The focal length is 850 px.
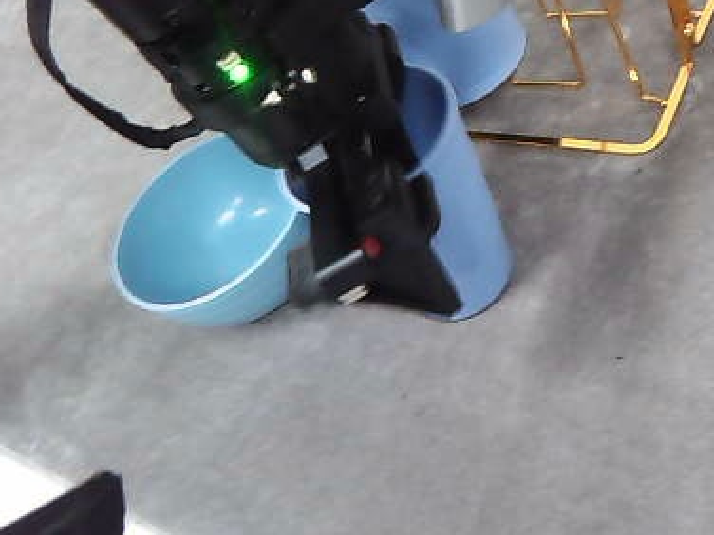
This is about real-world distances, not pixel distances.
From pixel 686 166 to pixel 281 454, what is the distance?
0.245m

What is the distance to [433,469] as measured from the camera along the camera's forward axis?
0.382m

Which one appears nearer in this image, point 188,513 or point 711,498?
point 711,498

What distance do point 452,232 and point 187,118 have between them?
0.330 meters

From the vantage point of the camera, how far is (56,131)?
71.0 centimetres

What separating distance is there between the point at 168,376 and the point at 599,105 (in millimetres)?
284

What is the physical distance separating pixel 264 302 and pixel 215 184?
9.8cm

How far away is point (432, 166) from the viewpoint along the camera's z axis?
0.330 meters

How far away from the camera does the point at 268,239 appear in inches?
20.00

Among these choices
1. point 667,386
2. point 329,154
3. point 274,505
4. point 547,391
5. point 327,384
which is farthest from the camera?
point 327,384

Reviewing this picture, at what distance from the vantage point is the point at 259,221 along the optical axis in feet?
1.682

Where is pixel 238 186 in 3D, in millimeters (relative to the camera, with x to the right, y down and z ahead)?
(-69, -47, 514)

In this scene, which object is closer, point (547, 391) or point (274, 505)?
point (547, 391)

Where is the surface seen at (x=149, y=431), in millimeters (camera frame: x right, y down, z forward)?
(-112, 90, 478)

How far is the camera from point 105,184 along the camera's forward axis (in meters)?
0.635

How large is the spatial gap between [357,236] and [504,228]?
0.164 metres

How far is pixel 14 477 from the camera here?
506 mm

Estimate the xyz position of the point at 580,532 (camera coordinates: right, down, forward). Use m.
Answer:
(0.089, 0.107, 0.334)

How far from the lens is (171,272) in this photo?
50.2cm

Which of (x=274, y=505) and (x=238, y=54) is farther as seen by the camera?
(x=274, y=505)

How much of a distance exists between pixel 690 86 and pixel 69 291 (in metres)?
0.405

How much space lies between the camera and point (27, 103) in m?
0.760

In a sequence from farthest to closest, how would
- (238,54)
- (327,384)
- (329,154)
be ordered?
(327,384) > (329,154) > (238,54)
